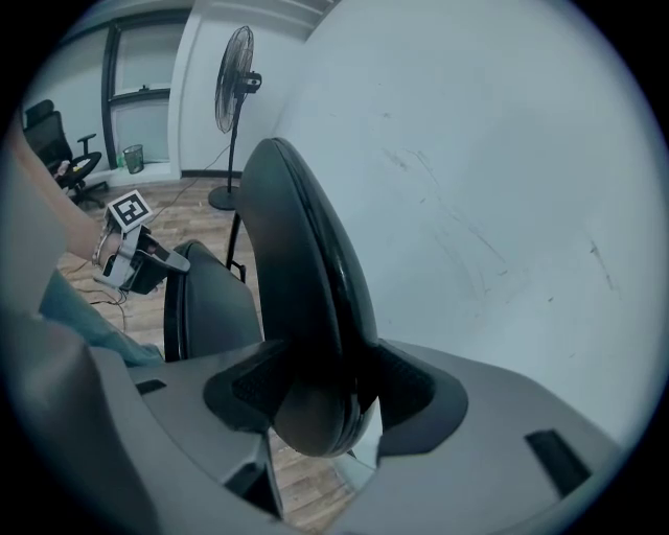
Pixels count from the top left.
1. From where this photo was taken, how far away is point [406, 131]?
The depth is 26.8 cm.
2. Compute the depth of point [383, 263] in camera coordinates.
Depth: 36.7 cm.
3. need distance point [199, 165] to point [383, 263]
Approximately 208.6 cm.
